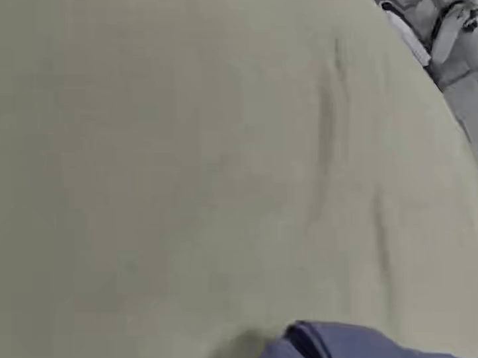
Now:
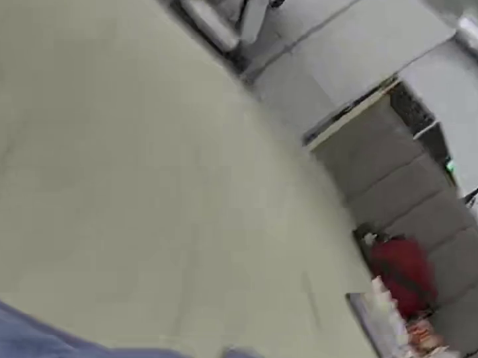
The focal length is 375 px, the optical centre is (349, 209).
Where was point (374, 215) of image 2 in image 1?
out of view
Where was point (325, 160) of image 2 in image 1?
out of view
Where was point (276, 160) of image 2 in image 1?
out of view
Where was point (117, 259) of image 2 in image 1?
[452, 294]
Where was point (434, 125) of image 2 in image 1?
out of view
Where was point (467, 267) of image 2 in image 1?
out of view
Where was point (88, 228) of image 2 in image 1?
[438, 266]
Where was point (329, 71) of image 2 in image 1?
out of view
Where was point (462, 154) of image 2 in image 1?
out of view
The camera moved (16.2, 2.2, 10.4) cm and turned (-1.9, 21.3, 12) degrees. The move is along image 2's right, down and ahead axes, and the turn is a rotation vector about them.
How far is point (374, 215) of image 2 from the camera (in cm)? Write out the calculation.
Match in image 1: out of view, so can't triangulate
Depth by eye ≈ 125.3 cm
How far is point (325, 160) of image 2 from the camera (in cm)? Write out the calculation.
Match in image 1: out of view, so can't triangulate
Depth by eye ≈ 143.5 cm
